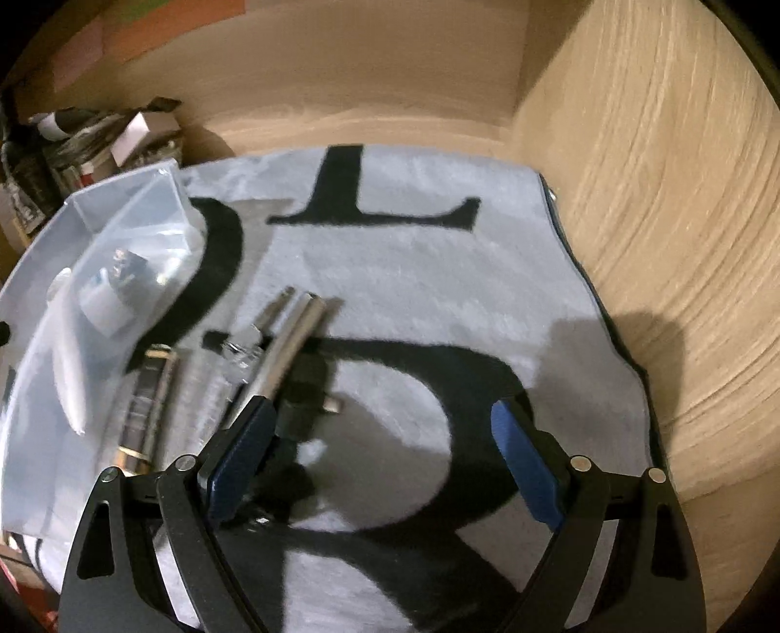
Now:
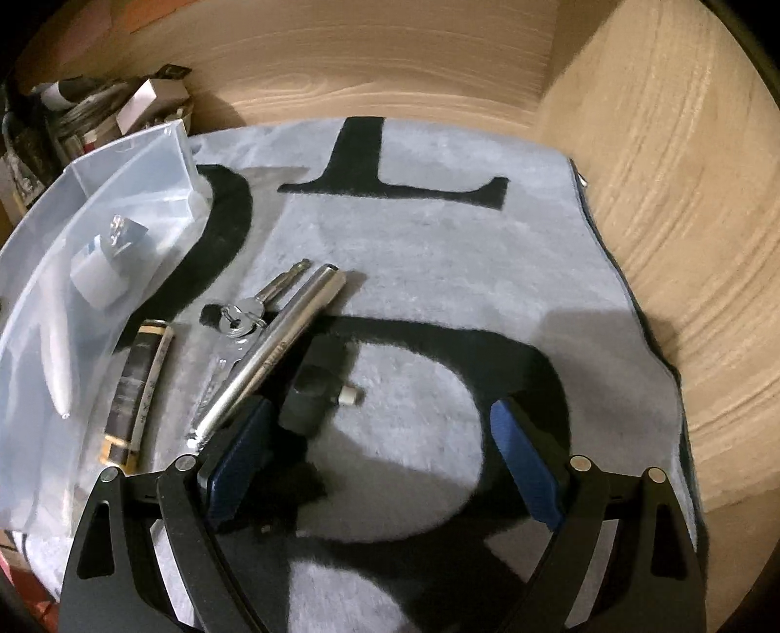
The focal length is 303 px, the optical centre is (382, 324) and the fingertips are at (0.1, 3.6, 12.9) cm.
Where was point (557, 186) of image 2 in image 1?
[528, 202]
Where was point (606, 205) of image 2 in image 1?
[574, 217]
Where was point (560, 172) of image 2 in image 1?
[531, 189]
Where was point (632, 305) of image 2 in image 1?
[599, 312]
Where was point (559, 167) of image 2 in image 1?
[529, 183]
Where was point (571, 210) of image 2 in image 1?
[541, 225]
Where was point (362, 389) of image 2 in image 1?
[343, 400]
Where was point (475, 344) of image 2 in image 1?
[444, 358]
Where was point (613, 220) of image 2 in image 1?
[581, 231]
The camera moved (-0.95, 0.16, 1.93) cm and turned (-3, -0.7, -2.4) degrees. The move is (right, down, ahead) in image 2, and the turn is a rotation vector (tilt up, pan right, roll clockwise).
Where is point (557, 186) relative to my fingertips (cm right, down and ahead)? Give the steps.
Match in image 1: (528, 202)
Lens distortion: too large to triangulate
Estimated depth ≈ 19.8 cm
Right of the camera ≈ 14.4 cm
Down from the camera ≈ -11.4 cm
Offset = (right, down, depth) - fingertips = (14.4, -11.4, 19.8) - (0.1, 3.6, 12.9) = (14.3, -15.0, 6.9) cm
Between the fingers? no
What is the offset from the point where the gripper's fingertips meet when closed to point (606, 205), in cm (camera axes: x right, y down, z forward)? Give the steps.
Match in image 1: (574, 217)
Lens distortion: too large to triangulate
Estimated depth ≈ 17.3 cm
Right of the camera ≈ 17.5 cm
Down from the camera ≈ -9.3 cm
Offset = (right, down, depth) - fingertips = (17.5, -9.3, 17.3) - (0.1, 3.6, 12.9) = (17.4, -12.9, 4.4) cm
Between the fingers? no
